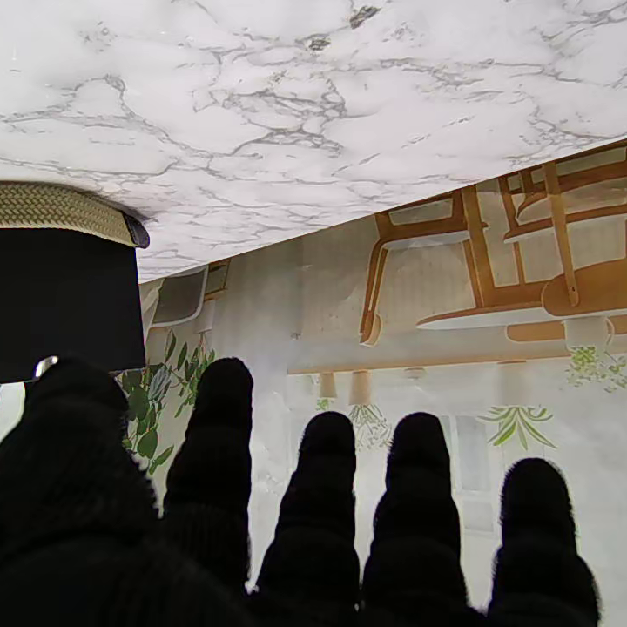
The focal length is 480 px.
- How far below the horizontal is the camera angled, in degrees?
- 3°
